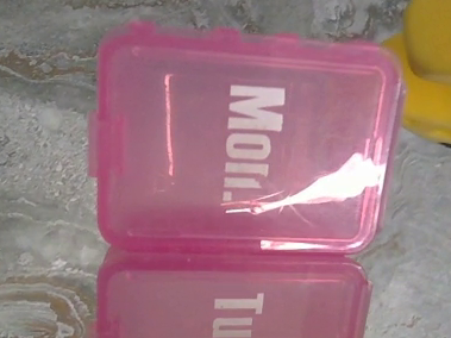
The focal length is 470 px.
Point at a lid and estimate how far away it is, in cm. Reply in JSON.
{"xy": [244, 143], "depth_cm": 5.9}
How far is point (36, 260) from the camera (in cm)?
22.1
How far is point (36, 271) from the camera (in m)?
0.220
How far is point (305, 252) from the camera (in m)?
0.065
